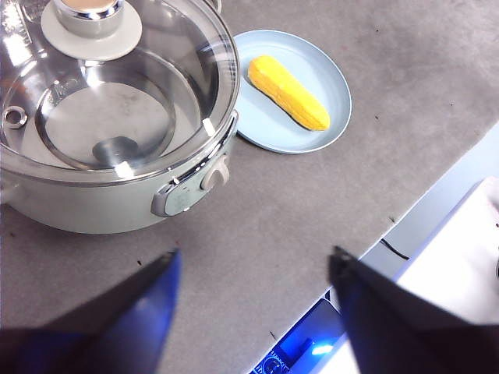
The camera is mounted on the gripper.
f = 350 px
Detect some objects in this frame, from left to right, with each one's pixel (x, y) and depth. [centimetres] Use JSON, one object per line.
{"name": "gray electric cooking pot", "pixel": [118, 115], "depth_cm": 38.1}
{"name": "light blue plate", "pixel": [260, 121], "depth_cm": 46.9}
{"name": "yellow corn cob", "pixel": [265, 72], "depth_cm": 46.2}

